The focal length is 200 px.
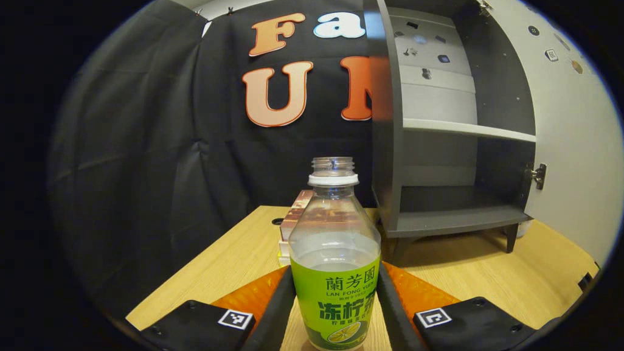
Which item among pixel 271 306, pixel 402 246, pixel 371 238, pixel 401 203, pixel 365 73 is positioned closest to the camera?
pixel 271 306

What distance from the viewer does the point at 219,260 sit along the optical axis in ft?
1.339

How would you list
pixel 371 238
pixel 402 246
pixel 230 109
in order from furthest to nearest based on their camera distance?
pixel 230 109
pixel 402 246
pixel 371 238

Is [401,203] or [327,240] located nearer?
[327,240]

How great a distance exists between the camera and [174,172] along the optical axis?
65.1 centimetres

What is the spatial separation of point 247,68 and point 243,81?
0.250ft

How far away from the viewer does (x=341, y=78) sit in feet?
2.176

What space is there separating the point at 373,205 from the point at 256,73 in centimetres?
81.8

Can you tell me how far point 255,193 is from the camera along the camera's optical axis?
2.880 feet

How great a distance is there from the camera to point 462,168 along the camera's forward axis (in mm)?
476

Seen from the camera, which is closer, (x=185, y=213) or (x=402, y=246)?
(x=402, y=246)

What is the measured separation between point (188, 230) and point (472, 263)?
976 millimetres

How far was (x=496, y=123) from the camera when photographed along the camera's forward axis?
347 mm

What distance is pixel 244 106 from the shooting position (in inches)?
31.12

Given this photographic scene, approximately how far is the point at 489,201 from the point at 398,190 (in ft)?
1.033

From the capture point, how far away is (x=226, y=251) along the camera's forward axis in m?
0.451

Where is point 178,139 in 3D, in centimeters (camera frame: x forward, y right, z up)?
(67.2, -57.4, 17.2)

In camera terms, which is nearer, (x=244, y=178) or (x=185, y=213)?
(x=185, y=213)

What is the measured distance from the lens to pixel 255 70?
2.389 feet

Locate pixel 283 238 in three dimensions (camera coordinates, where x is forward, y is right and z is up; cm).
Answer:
(38.4, -6.3, -14.9)

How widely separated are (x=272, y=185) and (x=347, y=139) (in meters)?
0.390

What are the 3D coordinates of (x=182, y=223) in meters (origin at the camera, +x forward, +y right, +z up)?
(0.652, -0.546, -0.218)

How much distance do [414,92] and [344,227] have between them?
0.562 metres
